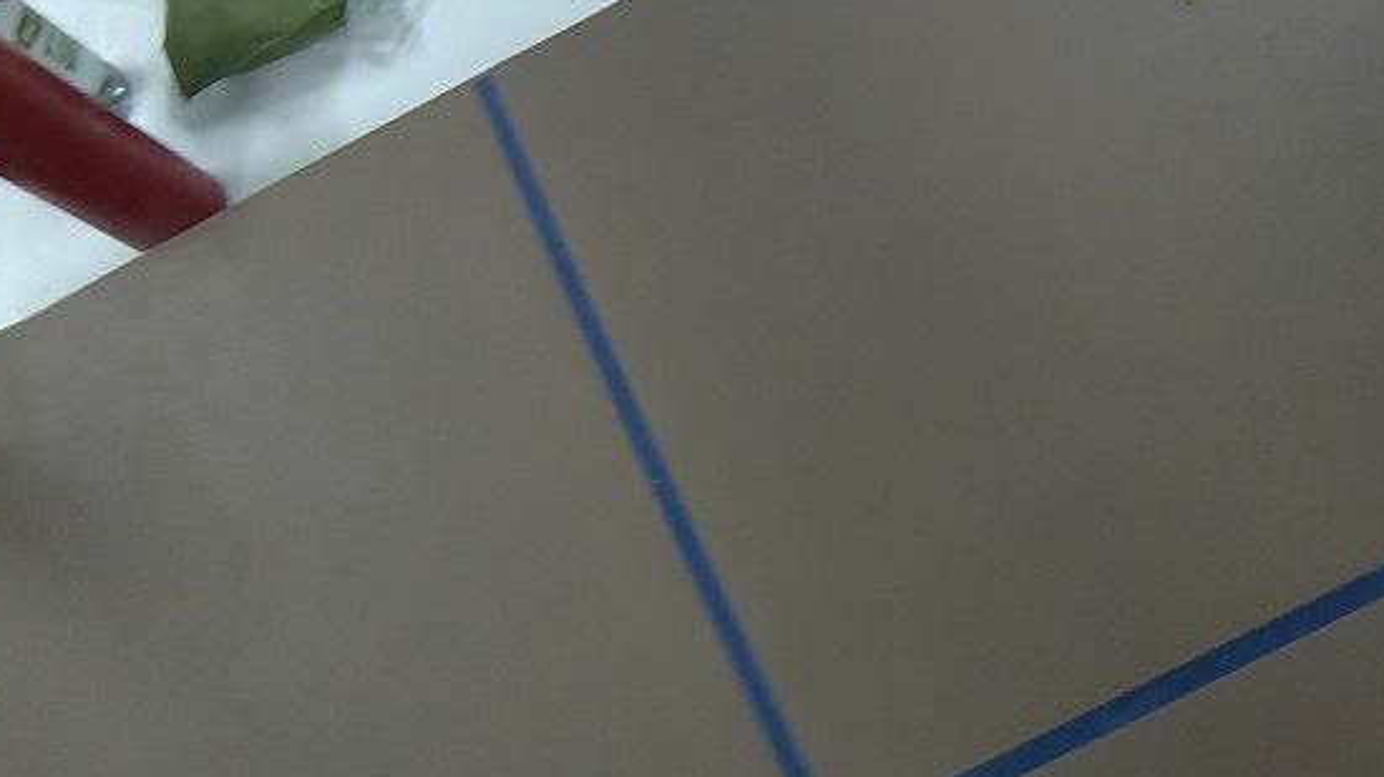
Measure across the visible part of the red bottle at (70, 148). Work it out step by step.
True size ≈ 5.8 cm
Edges: (39, 196), (100, 103)
Size in the image = √((100 − 39)² + (196 − 103)²) = 111 px
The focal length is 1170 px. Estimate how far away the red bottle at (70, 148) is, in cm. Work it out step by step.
Distance = focal length × true size ÷ size in the image = 1170 × 5.8 ÷ 111 = 61.1 cm
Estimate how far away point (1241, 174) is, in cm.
49.5
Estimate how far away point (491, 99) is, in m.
0.586
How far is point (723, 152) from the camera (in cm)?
55.1
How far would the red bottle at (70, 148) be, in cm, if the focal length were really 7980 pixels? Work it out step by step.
Distance = focal length × true size ÷ size in the image = 7980 × 5.8 ÷ 111 = 417.0 cm
